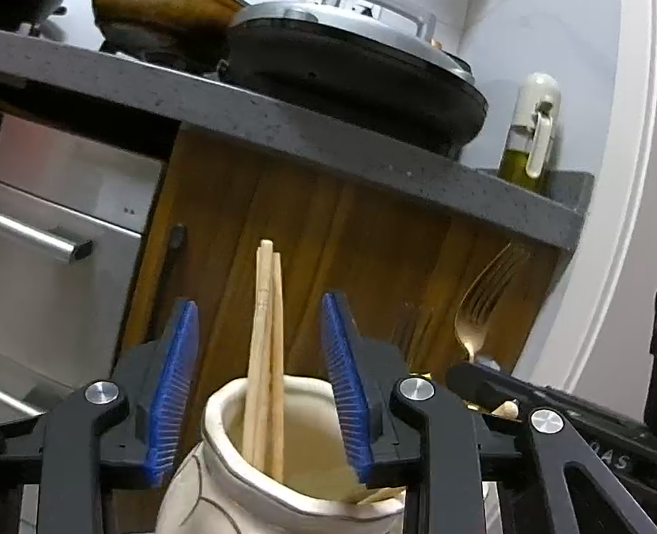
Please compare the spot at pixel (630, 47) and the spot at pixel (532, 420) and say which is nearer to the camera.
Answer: the spot at pixel (532, 420)
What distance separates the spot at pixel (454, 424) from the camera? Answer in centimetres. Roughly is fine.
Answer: 8cm
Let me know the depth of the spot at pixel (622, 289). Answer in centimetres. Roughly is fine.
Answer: 36cm
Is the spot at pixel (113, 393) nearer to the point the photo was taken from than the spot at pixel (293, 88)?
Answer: yes
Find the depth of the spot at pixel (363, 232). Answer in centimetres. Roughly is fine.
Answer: 43cm
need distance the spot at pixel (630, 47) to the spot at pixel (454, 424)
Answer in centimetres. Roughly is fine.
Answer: 48cm
